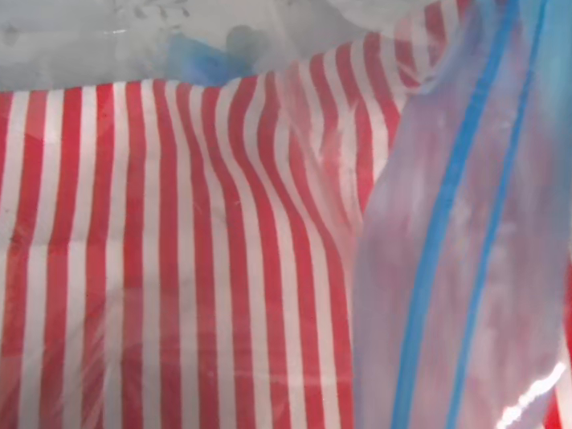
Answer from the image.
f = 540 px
| viewer distance to the spot at (190, 332) (cm) | 18 |
| camera-to-spot at (202, 269) distance (cm) | 18 |
| camera range to the spot at (89, 169) (cm) | 19 |
| the spot at (41, 204) distance from lens (cm) | 19 |
| farther from lens, the spot at (122, 3) or the spot at (108, 144) | spot at (122, 3) |
| depth of the spot at (44, 80) (cm) | 22 |
